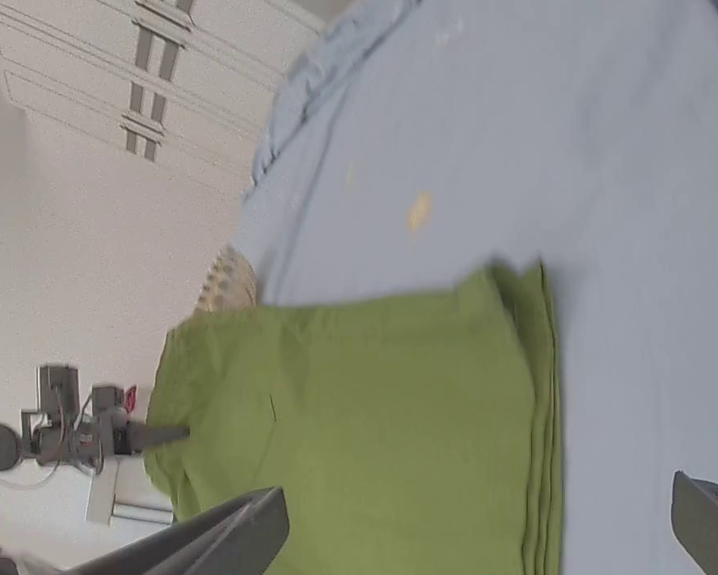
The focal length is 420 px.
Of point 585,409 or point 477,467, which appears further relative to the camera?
point 477,467

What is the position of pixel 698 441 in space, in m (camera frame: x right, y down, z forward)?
(0.108, 0.053, 0.103)

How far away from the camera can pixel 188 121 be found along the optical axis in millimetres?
2017

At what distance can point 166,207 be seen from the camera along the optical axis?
2661mm

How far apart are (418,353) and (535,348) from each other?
87 mm

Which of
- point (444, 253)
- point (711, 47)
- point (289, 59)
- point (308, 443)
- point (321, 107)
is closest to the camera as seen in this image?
point (711, 47)

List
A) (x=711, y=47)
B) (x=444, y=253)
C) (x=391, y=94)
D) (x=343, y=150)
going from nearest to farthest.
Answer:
(x=711, y=47), (x=444, y=253), (x=391, y=94), (x=343, y=150)

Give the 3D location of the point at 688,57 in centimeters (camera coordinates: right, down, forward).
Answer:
(15.4, -11.7, 14.6)

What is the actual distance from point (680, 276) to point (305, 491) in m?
0.293

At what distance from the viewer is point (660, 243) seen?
13.8 centimetres

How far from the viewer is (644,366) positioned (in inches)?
5.10

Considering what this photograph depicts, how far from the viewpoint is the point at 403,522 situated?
0.209 m

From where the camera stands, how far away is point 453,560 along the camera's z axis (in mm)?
174

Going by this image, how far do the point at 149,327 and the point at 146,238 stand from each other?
2.166ft

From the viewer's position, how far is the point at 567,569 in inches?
5.04

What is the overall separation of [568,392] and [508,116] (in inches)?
7.81

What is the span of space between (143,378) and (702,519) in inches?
142.43

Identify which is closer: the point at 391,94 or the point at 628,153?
the point at 628,153

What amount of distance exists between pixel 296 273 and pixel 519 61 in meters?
0.385

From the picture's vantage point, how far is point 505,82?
11.22 inches

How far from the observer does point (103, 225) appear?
2.611m

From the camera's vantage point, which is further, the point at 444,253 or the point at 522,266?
the point at 444,253

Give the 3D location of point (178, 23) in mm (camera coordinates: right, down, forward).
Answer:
(-734, -981, 1435)
